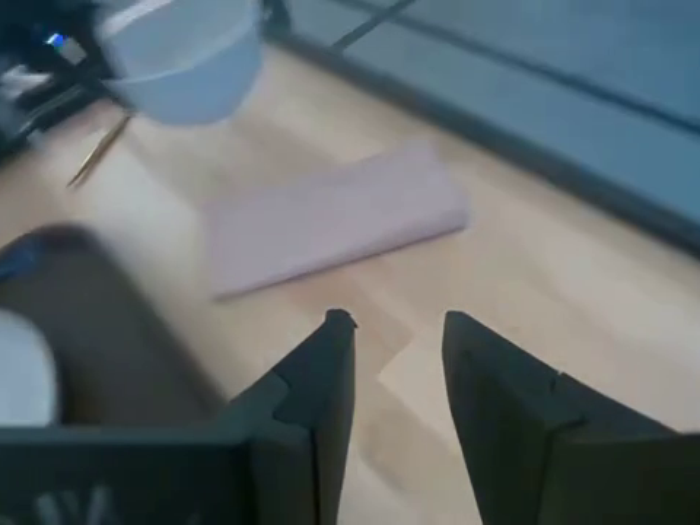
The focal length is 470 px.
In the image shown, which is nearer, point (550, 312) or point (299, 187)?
point (550, 312)

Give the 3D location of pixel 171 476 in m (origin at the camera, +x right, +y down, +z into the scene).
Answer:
(-0.013, 0.016, 0.035)

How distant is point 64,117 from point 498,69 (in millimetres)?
1722

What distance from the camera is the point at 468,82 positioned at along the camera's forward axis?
6.143ft

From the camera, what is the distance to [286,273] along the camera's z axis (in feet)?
1.36

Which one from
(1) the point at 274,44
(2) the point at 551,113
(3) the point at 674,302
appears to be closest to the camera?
(3) the point at 674,302

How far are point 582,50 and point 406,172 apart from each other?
1.85 meters

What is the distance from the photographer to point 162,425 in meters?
0.35

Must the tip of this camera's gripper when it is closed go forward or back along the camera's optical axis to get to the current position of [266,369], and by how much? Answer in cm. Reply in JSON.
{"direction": "forward", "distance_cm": 25.8}

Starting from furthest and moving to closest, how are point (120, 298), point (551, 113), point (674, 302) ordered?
1. point (551, 113)
2. point (120, 298)
3. point (674, 302)

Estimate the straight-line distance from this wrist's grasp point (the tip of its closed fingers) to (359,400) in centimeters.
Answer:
24.7

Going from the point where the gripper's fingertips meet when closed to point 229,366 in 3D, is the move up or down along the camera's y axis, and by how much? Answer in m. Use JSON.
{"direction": "down", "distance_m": 0.063}

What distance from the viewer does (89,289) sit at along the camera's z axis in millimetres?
434

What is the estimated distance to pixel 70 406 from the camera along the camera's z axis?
1.210ft

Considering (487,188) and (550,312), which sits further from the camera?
(487,188)

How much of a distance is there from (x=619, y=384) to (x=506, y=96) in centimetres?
168.6

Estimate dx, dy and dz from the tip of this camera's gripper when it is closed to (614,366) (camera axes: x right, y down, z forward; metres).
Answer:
(0.174, 0.055, 0.218)

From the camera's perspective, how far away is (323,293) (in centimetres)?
39.9

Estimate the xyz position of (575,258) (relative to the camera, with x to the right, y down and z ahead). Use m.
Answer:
(0.184, -0.003, 0.382)

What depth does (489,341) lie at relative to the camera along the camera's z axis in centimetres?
8.9

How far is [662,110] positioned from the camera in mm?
1638

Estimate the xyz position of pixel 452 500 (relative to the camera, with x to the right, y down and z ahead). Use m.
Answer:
(0.065, 0.150, 0.296)

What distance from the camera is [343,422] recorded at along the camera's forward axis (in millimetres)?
87

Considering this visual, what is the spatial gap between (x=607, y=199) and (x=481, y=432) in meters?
0.38

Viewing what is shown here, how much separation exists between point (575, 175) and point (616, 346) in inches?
6.25

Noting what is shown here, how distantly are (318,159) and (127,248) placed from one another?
0.21 m

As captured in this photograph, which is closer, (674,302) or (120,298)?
(674,302)
